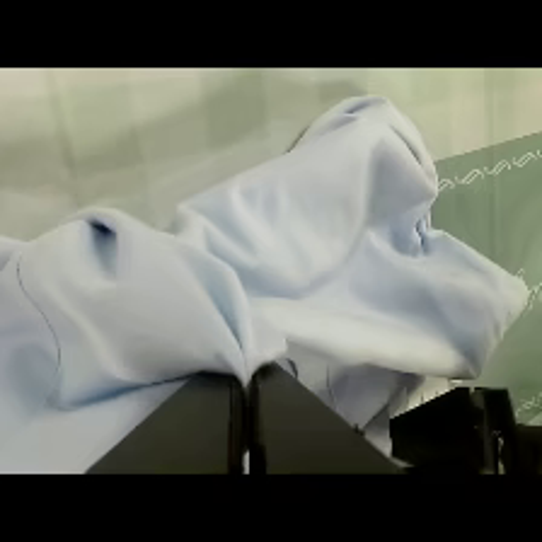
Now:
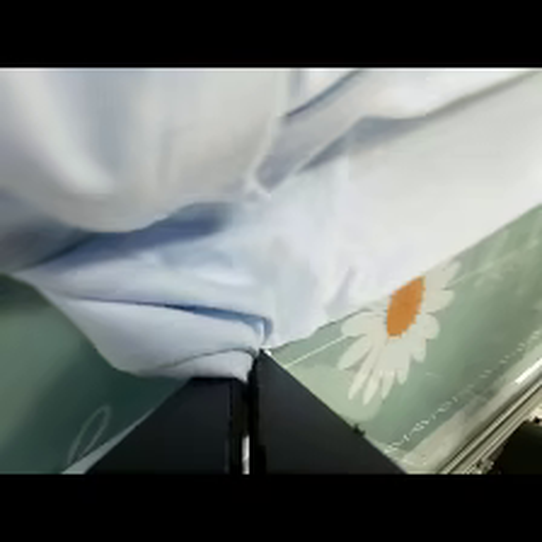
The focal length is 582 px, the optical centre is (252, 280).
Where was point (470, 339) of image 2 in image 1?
[513, 365]
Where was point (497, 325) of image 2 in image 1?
out of view
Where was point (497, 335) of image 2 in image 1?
out of view
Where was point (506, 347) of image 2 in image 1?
out of view
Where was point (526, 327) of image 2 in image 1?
out of view
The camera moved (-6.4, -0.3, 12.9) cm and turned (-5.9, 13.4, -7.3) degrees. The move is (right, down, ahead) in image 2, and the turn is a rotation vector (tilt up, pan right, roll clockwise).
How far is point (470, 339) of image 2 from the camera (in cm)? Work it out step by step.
Same point in image 1: (513, 365)
Lens distortion: small
With the camera's turn undone = (513, 365) rotated by (5.9, -13.4, 7.3) degrees = (353, 322)
Parallax in x = 353 − 470 = -117 px
Pixels from centre = 353 − 252 = 101 px
Depth = (focal length × move right − pixels from centre × move ahead) / parallax = (582 × (-6.4) − 101 × 12.9) / (-117) = (-3724.8 − 1302.9) / (-117) = -5027.7 / (-117) = 43.0 cm
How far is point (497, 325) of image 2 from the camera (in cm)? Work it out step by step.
Same point in image 1: out of view, so can't triangulate
Depth by eye ≈ 46.3 cm
